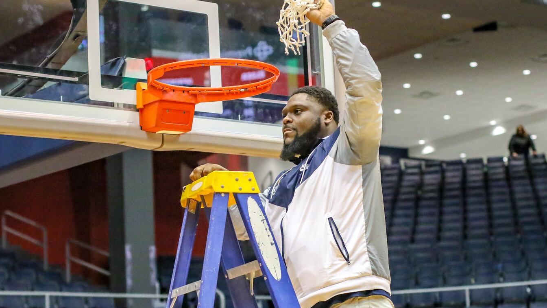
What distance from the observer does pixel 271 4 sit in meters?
3.79

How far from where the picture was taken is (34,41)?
3179mm

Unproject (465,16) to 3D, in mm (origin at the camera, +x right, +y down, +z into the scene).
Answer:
(3204, -2301, 12840)

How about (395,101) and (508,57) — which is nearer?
(508,57)

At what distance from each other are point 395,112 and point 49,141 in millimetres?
16911

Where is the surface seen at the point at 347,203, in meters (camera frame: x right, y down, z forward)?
(0.23, 0.15, 2.43)

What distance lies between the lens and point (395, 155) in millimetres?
24235

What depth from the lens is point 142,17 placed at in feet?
11.3

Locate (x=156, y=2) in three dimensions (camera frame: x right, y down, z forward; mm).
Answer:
(-528, -683, 3482)

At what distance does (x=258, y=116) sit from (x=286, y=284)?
144 cm

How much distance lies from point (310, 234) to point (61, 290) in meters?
9.06

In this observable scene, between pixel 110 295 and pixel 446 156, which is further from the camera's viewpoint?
pixel 446 156

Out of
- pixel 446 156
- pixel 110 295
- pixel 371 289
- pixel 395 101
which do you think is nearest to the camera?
pixel 371 289

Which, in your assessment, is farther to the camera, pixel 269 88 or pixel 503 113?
pixel 503 113

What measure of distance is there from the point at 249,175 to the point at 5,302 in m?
7.81

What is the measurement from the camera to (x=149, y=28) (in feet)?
11.4

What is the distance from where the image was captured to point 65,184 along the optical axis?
1398cm

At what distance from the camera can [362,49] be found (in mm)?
2398

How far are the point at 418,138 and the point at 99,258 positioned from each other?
487 inches

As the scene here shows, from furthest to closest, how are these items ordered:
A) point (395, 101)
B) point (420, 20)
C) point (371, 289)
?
1. point (395, 101)
2. point (420, 20)
3. point (371, 289)

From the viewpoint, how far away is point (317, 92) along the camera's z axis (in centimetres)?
269

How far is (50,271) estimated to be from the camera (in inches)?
478

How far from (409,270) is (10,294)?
5.98 m
